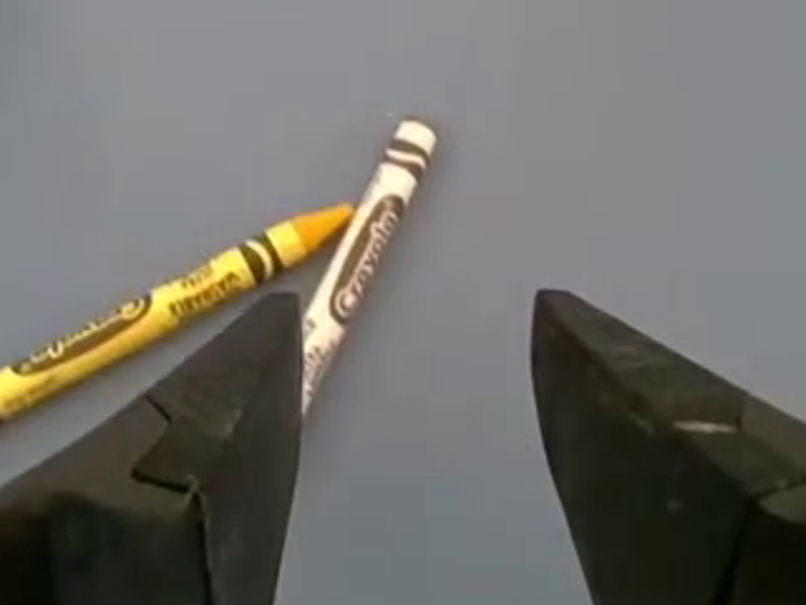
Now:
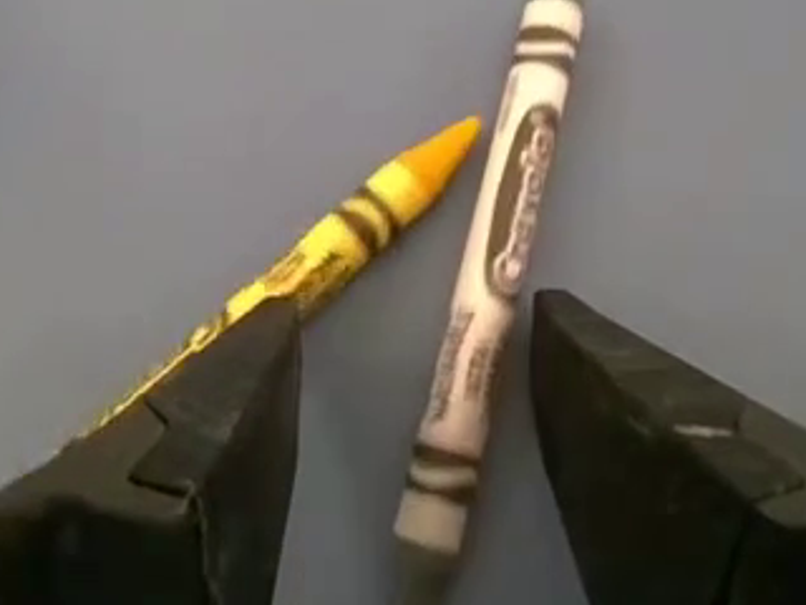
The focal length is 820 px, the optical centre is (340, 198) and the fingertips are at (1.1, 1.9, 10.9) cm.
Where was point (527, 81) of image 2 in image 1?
[388, 177]
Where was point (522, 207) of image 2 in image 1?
[365, 260]
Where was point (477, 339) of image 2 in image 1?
[313, 343]
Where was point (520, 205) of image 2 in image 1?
[363, 258]
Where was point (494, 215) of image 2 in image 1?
[344, 264]
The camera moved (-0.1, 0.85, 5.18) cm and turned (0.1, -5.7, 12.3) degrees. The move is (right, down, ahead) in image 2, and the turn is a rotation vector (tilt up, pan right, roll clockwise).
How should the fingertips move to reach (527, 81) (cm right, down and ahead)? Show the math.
Match in image 1: (388, 177)
Lens distortion: small
Without the rotation = (388, 177) rotated by (-0.1, 5.7, -12.3) degrees = (464, 160)
Shift in y = 160 - 81 = 79 px
Pixels from centre = 160 - 198 = -38 px
Depth = (focal length * move down - pixels from centre * move ahead) / shift = (820 * 0.85 - (-38) * 5.18) / 79 = (697 - (-196.84)) / 79 = 893.84 / 79 = 11.3 cm
Right of the camera = (x - centre x) * depth / focal length = (527 - 340) * 11.3 / 820 = 2.6 cm
Down from the camera = (y - centre y) * depth / focal length = (81 - 198) * 11.3 / 820 = -1.6 cm
Offset = (right, down, depth) - fingertips = (2.6, -1.6, 11.3) - (1.1, 1.9, 10.9) = (1.5, -3.5, 0.4) cm
Between the fingers? no
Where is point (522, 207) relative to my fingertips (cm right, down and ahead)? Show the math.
Match in image 1: (365, 260)
Lens distortion: small
Without the rotation = (365, 260) rotated by (-0.1, 5.7, -12.3) degrees = (460, 246)
Shift in x = 460 - 522 = -62 px
Pixels from centre = 460 - 340 = 120 px
Depth = (focal length * move right - pixels from centre * move ahead) / shift = (820 * (-0.1) - 120 * 5.18) / (-62) = (-82 - 621.6) / (-62) = -703.6 / (-62) = 11.3 cm
Right of the camera = (x - centre x) * depth / focal length = (522 - 340) * 11.3 / 820 = 2.5 cm
Down from the camera = (y - centre y) * depth / focal length = (207 - 198) * 11.3 / 820 = 0.1 cm
Offset = (right, down, depth) - fingertips = (2.5, 0.1, 11.3) - (1.1, 1.9, 10.9) = (1.4, -1.8, 0.4) cm
Between the fingers? maybe
